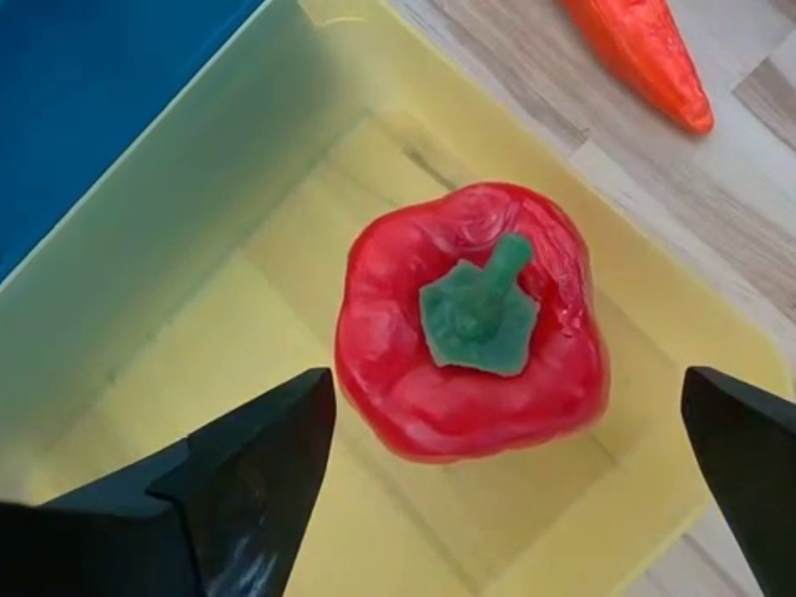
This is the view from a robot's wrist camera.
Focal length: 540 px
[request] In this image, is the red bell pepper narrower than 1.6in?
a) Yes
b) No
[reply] b
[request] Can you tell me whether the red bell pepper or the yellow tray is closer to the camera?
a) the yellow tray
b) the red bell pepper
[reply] b
